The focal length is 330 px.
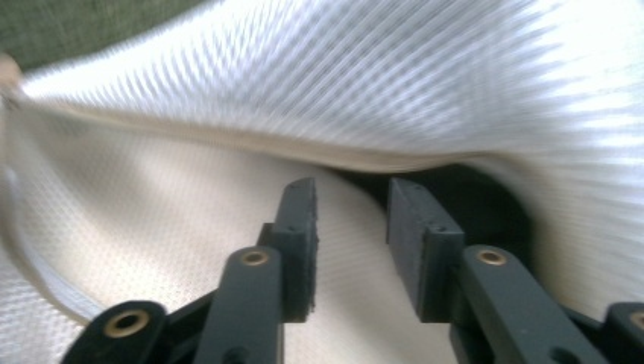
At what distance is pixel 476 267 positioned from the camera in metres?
0.067

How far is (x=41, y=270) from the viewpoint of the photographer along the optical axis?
0.466 feet

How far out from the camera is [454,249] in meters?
0.074

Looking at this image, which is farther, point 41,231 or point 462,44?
point 41,231

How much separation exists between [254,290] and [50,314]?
12.4 cm

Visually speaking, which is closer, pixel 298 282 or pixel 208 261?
pixel 298 282

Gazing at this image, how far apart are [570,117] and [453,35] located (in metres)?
0.041

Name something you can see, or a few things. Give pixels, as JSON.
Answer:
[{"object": "basket", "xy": [78, 23]}, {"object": "bag", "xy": [380, 78]}]

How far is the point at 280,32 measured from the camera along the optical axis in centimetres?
9.8

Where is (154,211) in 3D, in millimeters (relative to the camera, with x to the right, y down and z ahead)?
(-84, 15, 167)

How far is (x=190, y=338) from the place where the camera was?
0.206 ft

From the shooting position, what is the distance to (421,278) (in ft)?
0.252

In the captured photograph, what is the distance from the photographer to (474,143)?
0.352ft

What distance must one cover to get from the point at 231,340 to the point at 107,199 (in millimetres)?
150

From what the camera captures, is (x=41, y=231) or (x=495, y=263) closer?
(x=495, y=263)

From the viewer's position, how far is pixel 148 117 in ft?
0.482

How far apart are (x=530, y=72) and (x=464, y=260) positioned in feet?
0.194

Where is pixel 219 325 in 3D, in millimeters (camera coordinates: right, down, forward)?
(-16, 23, 53)
